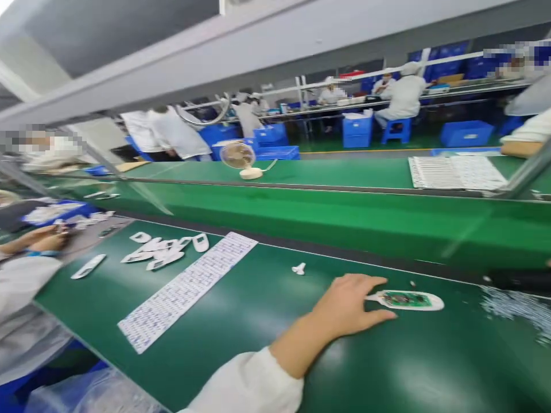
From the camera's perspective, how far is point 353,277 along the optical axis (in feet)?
1.043

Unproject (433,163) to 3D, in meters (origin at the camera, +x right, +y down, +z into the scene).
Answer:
(0.665, -0.242, 0.668)

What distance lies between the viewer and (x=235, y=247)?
53.3 cm

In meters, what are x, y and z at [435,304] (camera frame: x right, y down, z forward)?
(0.277, 0.223, 0.275)

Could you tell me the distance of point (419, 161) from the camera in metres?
0.698

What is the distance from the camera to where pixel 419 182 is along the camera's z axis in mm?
573

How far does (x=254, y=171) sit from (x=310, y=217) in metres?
0.488

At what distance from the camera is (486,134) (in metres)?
2.063

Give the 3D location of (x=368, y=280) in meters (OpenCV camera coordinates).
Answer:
(0.168, 0.175, 0.302)

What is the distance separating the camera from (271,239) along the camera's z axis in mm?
638

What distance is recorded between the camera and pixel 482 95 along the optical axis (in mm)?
2132

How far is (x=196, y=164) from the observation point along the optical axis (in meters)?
1.834

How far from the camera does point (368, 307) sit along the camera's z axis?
0.948 ft
